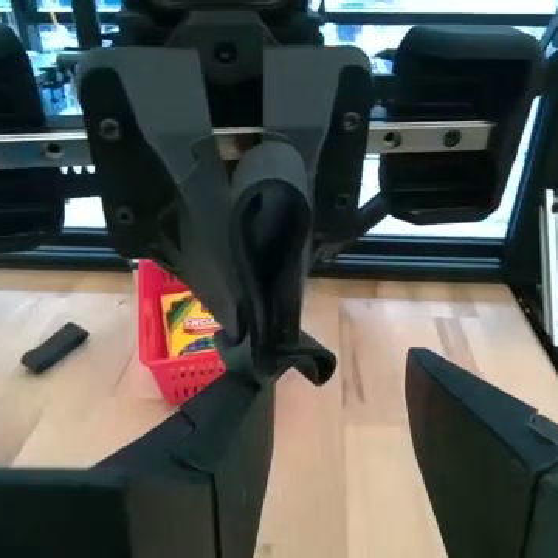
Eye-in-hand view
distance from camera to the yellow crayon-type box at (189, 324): 17.6 in
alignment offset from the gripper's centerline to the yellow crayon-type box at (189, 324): left by 4.0 in and down by 5.2 in
